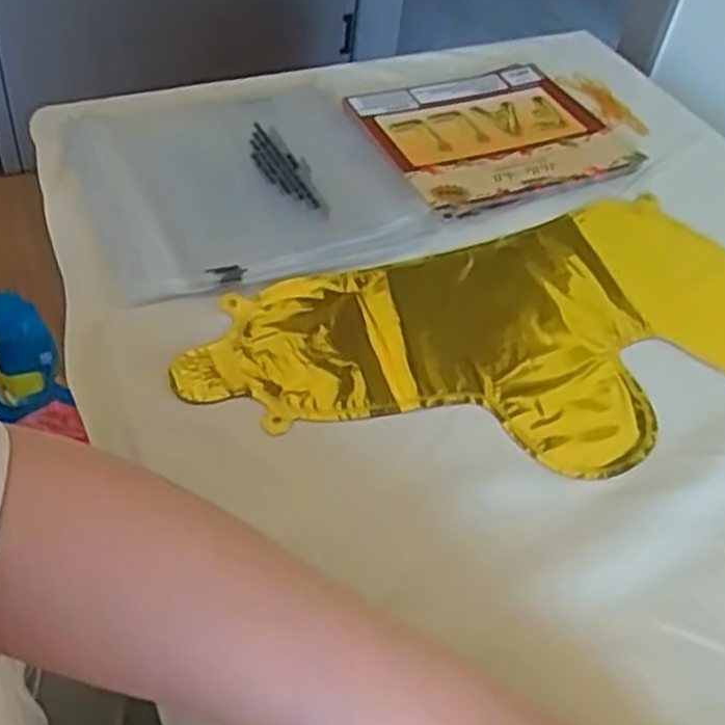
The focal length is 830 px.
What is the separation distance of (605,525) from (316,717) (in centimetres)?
19.8

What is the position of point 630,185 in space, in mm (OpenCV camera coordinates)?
(221, -146, 678)

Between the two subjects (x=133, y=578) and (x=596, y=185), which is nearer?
(x=133, y=578)

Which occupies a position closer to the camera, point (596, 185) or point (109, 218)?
point (109, 218)

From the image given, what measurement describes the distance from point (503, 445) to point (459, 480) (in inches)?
1.58

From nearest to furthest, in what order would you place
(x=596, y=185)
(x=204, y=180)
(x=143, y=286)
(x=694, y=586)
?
(x=694, y=586) < (x=143, y=286) < (x=204, y=180) < (x=596, y=185)

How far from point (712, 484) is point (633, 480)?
45 millimetres

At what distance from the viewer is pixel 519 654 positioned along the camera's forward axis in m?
0.399

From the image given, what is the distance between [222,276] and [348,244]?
9.3cm

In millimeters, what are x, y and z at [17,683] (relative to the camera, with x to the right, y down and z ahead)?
(-230, 211, 578)

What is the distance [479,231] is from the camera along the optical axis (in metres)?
0.608

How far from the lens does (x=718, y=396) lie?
52.6 centimetres

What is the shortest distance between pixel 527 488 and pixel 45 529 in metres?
0.254

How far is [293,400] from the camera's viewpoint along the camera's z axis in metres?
0.485

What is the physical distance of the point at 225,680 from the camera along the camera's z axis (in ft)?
1.091

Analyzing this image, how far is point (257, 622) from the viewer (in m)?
0.333

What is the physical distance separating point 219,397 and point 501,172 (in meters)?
0.302

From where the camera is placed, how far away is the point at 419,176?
2.062 ft

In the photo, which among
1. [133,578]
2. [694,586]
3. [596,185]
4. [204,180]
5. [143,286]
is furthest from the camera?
[596,185]

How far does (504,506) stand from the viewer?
17.90 inches

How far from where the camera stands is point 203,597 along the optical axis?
1.090 ft

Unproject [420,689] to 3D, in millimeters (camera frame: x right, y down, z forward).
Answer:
(22, 123, 335)

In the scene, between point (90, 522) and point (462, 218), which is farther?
point (462, 218)
